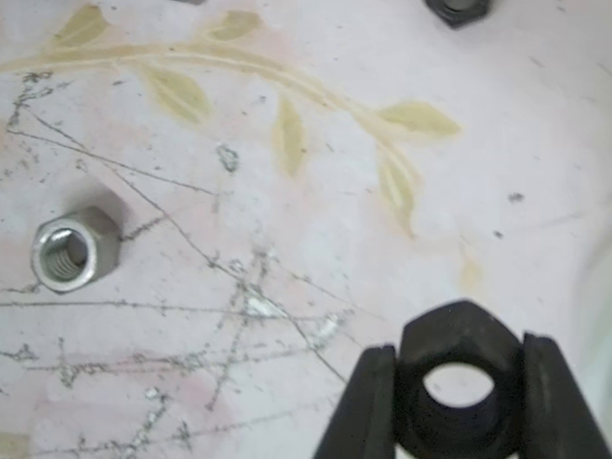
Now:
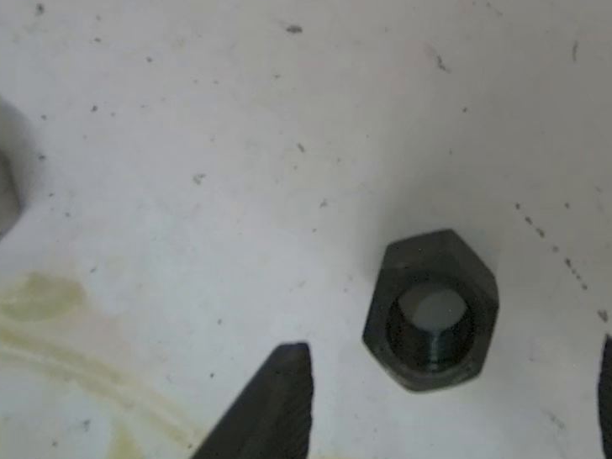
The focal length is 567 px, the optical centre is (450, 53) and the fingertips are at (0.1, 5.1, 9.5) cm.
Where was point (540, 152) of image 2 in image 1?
out of view
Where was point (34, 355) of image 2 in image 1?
[231, 60]
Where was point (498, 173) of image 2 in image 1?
out of view
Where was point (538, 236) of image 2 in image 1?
out of view
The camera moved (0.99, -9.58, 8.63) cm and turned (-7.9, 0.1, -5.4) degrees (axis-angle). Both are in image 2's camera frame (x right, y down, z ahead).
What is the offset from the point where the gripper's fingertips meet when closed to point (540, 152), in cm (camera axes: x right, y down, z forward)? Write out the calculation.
Match in image 1: out of view, so can't triangulate
Estimated depth ≈ 11.8 cm
Right of the camera ≈ 1.9 cm
Down from the camera ≈ 1.9 cm
From the fingertips = (right, down, depth) - fingertips = (1.9, 1.9, 11.8) - (0.1, 5.1, 9.5) = (1.8, -3.2, 2.3) cm
Between the fingers? no
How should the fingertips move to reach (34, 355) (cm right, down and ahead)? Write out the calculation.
Match in image 1: (231, 60)
Lens distortion: small
Without the rotation = (231, 60) rotated by (7.9, -0.1, 5.4) degrees = (232, -39)
Parallax in y = -39 - 355 = -394 px
Pixels from centre = -39 - 53 = -92 px
Depth = (focal length * move down - pixels from centre * move ahead) / parallax = (567 * (-9.58) - (-92) * 8.63) / (-394) = (-5431.86 - (-793.96)) / (-394) = -4637.9 / (-394) = 11.8 cm
Right of the camera ≈ -8.7 cm
Down from the camera ≈ 5.9 cm
From the fingertips = (right, down, depth) - fingertips = (-8.7, 5.9, 11.8) - (0.1, 5.1, 9.5) = (-8.8, 0.8, 2.3) cm
Between the fingers? no
